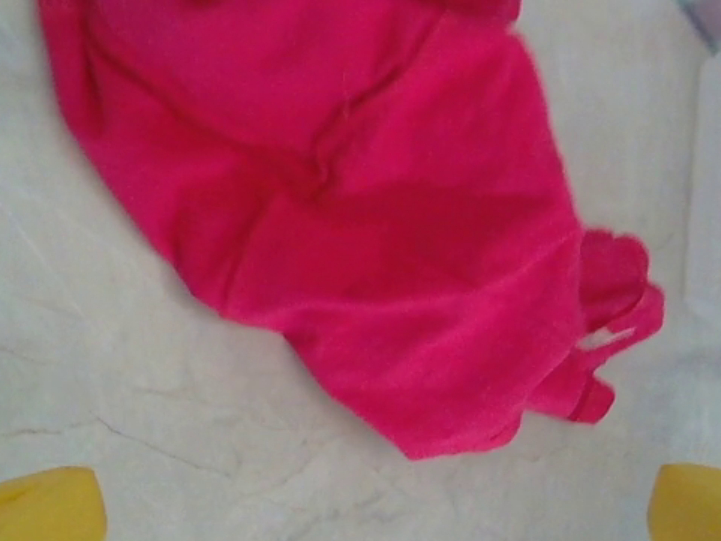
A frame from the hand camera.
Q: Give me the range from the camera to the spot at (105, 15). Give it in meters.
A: 0.194 meters
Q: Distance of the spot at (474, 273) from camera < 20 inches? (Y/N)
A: Y
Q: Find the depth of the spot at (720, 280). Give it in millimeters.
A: 542 millimeters
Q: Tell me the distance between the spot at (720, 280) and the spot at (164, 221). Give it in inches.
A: 20.7 inches
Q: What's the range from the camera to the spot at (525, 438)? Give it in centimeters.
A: 38.2 centimeters
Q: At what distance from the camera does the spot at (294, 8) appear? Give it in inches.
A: 7.7 inches
